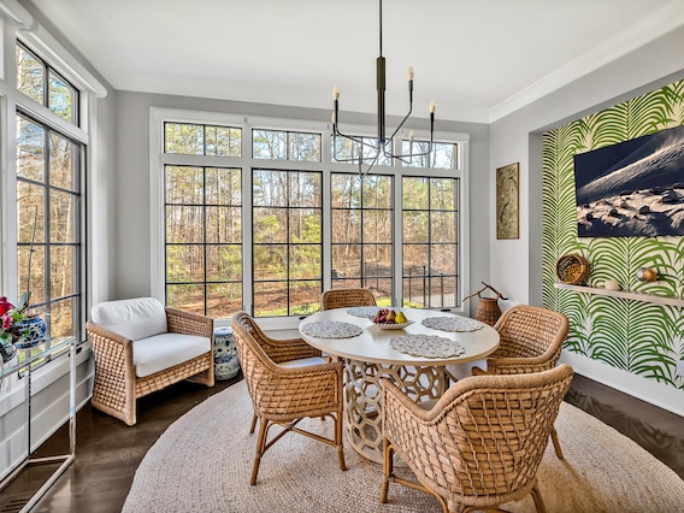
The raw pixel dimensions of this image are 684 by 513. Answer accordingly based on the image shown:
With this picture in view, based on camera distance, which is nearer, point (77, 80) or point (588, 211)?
point (77, 80)

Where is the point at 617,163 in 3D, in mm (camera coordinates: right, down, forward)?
(2346, -796, 2964)

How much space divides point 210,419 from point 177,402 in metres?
0.44

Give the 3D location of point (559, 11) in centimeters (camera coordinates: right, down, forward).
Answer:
(145, -164, 231)

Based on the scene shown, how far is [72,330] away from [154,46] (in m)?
2.34

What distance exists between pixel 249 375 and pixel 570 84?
357cm

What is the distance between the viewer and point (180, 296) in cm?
335

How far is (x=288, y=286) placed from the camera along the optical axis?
11.9 feet

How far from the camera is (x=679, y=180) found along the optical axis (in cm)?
254

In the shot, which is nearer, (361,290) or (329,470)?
(329,470)

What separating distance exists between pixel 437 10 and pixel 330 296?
2257mm

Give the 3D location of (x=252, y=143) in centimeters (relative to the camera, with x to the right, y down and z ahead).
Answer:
(-92, -115, 347)

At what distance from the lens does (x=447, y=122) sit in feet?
13.1

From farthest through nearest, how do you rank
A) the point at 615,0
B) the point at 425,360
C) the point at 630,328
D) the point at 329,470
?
the point at 630,328
the point at 615,0
the point at 329,470
the point at 425,360

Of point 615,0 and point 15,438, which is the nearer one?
point 15,438

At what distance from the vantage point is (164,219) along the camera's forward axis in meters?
3.29

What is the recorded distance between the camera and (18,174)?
2.07 metres

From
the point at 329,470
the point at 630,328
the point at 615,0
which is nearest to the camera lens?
the point at 329,470

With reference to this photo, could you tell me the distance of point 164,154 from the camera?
3.22m

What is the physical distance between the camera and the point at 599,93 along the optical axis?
2849 mm

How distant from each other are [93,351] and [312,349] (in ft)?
5.31

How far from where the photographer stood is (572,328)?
349 cm

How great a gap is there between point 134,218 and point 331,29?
238 cm
